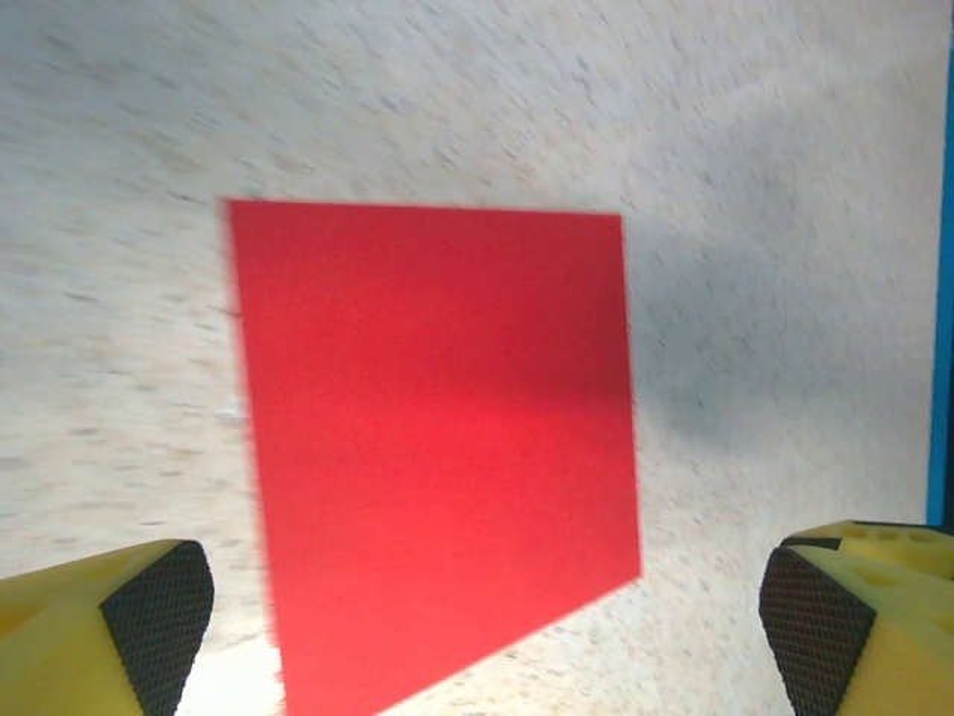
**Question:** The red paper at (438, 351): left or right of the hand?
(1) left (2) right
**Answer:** 1

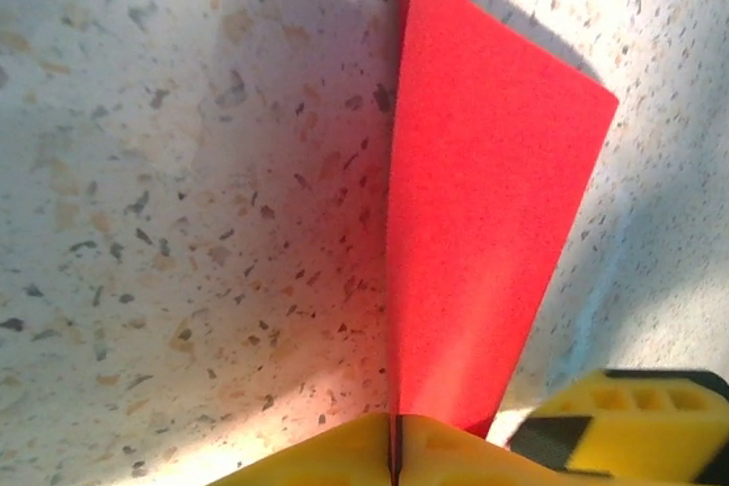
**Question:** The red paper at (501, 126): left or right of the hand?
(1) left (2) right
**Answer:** 2

